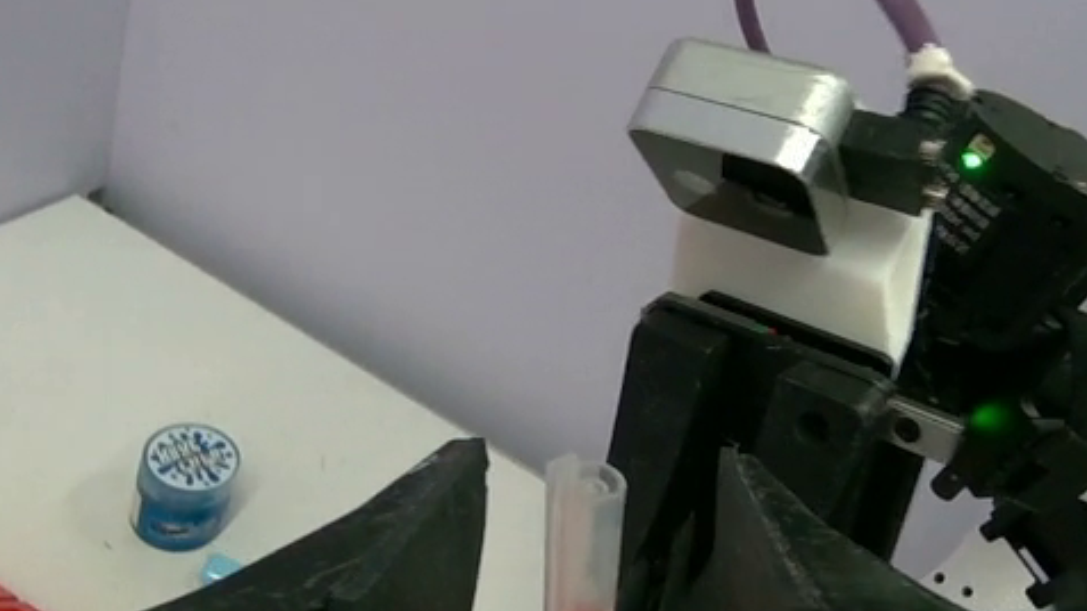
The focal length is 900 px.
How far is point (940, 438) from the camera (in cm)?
19.5
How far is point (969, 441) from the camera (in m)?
0.307
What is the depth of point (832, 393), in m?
0.185
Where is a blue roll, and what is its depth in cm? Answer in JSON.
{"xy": [188, 461], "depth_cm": 62.0}
